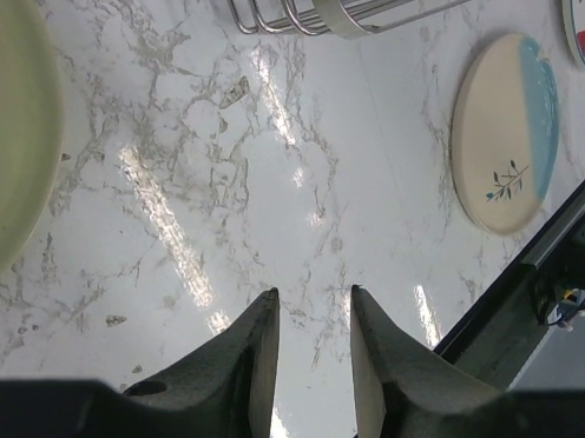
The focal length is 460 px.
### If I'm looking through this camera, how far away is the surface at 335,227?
0.349 m

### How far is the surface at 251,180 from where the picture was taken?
0.300 m

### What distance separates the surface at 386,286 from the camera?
0.394 m

